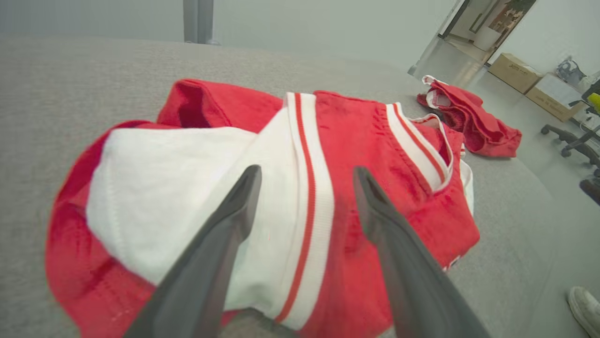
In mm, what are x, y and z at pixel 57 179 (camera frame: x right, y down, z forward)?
(-144, 11, 127)

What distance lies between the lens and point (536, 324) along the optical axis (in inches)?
7.82

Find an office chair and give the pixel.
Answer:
(572, 141)

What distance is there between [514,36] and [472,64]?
619 millimetres

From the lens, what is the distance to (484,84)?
2.364 meters

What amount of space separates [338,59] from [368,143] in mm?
343

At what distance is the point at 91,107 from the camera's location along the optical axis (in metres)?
0.168

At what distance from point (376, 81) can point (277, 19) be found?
42.7 cm

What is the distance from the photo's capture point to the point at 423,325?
0.053m

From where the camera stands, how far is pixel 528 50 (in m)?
2.655

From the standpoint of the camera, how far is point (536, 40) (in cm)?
257.2

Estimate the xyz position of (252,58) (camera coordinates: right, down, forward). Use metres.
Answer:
(-0.067, -0.141, 0.313)

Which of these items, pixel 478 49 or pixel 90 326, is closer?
pixel 90 326

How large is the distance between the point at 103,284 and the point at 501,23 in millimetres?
4797

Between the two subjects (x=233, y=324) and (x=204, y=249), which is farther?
(x=233, y=324)

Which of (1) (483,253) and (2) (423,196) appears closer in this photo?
(2) (423,196)

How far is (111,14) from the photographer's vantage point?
0.458 m

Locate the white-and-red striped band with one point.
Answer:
(304, 196)

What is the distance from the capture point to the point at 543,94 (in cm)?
239.1
